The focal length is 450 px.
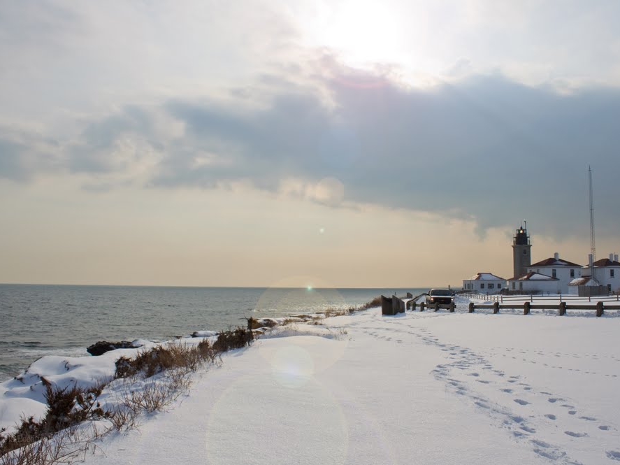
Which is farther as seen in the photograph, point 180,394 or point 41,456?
point 180,394

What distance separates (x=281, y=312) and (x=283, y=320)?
29769mm

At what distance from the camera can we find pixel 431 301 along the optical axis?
127 ft

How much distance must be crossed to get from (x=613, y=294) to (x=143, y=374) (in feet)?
190

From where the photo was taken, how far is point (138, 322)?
48.8 m

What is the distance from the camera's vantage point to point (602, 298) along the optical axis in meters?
42.0

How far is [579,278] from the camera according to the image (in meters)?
62.2

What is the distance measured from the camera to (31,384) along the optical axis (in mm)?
14309

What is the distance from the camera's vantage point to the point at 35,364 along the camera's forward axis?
52.0ft

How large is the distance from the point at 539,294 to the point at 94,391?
61.1m

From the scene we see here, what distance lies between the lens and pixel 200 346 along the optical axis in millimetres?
12496

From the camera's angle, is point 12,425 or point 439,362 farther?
point 439,362

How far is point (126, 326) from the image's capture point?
1734 inches

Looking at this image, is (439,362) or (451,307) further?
(451,307)

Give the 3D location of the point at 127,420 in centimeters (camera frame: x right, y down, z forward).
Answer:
(-238, 245, 593)

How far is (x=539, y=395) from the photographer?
769 cm

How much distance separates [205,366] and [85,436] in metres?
4.89

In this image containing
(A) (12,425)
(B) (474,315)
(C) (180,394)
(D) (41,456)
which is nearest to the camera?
(D) (41,456)

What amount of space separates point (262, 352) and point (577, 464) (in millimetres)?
8509

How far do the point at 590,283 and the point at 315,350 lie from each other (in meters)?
60.3

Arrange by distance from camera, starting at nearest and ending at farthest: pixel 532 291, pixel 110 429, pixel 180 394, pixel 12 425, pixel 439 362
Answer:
pixel 110 429 < pixel 180 394 < pixel 12 425 < pixel 439 362 < pixel 532 291

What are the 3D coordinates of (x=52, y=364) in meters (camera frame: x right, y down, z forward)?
(-8.79, 4.52, 15.60)

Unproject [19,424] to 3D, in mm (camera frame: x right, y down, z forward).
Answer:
(-5651, 3743, 8907)
